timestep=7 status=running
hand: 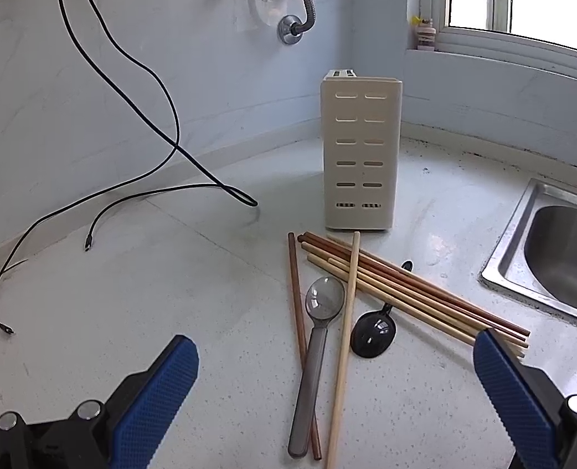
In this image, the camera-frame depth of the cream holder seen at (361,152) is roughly 12.9 in.
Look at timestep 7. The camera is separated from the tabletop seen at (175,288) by 12.4 in.
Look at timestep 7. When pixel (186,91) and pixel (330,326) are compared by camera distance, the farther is pixel (186,91).
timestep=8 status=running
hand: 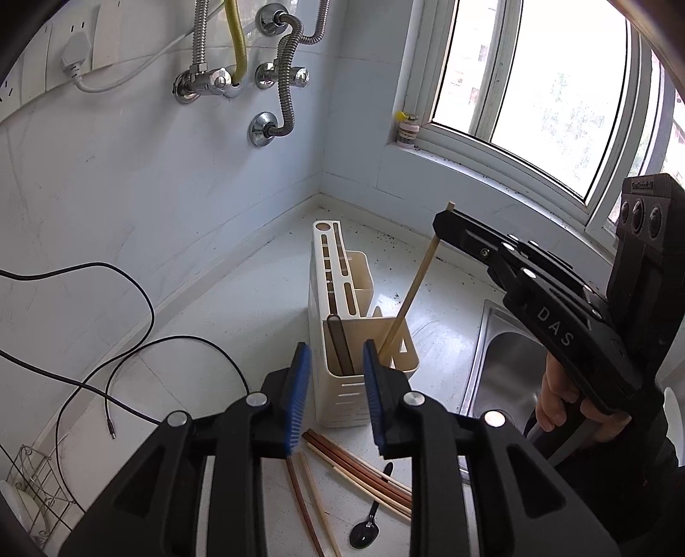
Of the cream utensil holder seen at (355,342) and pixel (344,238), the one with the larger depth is pixel (344,238).
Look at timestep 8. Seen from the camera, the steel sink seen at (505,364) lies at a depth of 19.0 in.
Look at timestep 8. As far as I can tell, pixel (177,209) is 12.3 in from the camera.
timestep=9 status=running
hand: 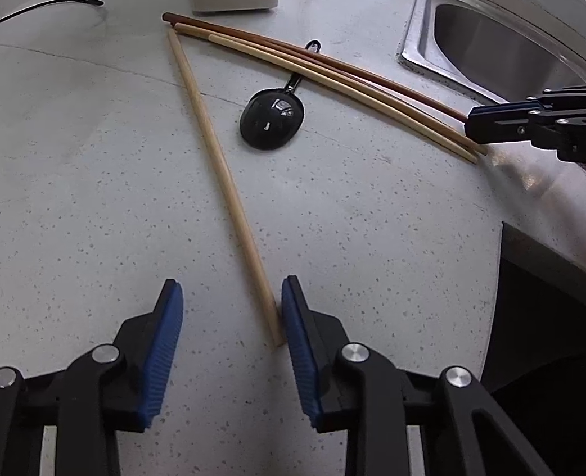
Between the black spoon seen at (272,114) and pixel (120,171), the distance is 3.2 in.
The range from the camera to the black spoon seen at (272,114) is 6.5 in.
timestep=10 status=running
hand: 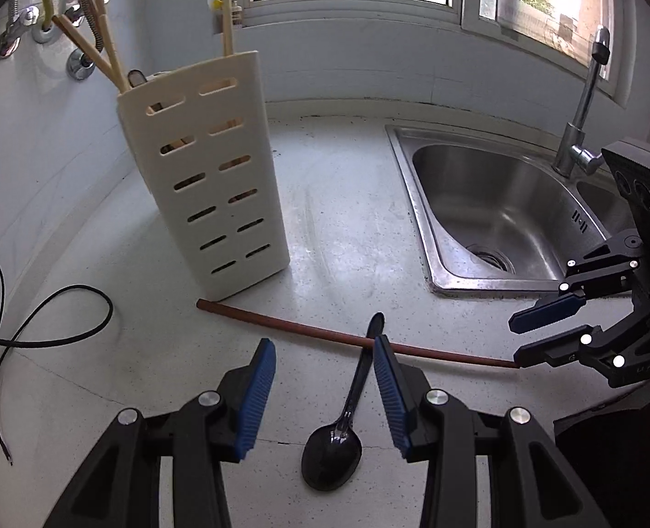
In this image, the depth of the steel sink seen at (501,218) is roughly 19.0 in.
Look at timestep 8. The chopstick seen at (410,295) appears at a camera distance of 8.4 in.
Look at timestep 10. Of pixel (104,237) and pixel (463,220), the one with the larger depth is pixel (463,220).
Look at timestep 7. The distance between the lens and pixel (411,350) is 9.0 in.
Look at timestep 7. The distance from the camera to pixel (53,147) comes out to 15.2 in.
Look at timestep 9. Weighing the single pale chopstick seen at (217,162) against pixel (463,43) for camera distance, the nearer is the single pale chopstick seen at (217,162).
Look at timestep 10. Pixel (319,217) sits 11.0 in from the camera.
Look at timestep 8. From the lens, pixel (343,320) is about 8.6 in away.
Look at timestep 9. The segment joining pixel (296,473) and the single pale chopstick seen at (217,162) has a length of 5.4 in.
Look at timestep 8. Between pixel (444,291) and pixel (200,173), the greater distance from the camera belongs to pixel (444,291).
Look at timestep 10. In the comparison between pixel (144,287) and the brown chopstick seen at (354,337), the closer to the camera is the brown chopstick seen at (354,337).
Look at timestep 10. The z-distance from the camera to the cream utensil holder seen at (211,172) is 5.6 in.
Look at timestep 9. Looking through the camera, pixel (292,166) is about 6.6 in away.
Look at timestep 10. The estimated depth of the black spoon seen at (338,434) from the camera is 5.1 in.
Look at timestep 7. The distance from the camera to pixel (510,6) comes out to 20.1 in.
